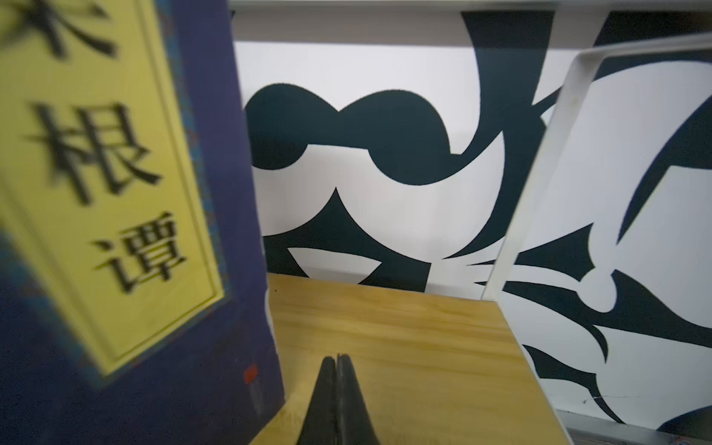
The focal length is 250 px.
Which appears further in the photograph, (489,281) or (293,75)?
(293,75)

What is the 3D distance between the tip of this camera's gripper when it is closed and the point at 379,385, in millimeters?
56

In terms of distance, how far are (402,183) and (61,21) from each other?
240 mm

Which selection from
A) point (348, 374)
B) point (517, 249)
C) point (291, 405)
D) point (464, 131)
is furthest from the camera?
point (464, 131)

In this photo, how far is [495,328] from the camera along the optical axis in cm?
17.1

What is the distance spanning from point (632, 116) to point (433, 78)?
0.158m

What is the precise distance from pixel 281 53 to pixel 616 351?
0.479m

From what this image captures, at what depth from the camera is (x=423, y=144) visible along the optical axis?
0.235 m

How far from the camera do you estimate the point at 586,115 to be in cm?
20.4

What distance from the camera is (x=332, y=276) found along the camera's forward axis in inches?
12.77

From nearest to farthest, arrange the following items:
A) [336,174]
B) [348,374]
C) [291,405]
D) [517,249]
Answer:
[348,374] → [291,405] → [517,249] → [336,174]

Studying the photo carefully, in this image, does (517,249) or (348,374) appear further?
(517,249)

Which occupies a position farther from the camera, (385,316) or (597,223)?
(597,223)

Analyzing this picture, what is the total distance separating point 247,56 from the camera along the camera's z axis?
226mm

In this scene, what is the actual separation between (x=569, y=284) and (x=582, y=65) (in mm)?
244

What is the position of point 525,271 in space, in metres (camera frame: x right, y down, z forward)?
(0.205, 0.048, 0.276)

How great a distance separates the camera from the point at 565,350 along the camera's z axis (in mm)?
309

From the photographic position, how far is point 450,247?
280mm

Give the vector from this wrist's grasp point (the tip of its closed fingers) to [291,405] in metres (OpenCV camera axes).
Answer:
(-0.024, 0.035, 0.032)

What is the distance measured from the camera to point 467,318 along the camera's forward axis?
6.95 inches

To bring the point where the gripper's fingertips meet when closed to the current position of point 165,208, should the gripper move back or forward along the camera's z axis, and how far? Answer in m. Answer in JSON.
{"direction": "back", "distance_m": 0.031}

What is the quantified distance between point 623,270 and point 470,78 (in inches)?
9.65

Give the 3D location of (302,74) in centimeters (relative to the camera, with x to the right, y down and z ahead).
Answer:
(-3.5, -12.8, 22.6)

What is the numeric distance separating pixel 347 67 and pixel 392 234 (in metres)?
0.163

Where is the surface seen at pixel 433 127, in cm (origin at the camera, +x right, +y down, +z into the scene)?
(8.5, -8.4, 22.7)

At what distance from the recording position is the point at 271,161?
0.887ft

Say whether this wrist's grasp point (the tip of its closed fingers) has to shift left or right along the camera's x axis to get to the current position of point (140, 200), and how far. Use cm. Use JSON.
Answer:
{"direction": "left", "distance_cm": 4.6}
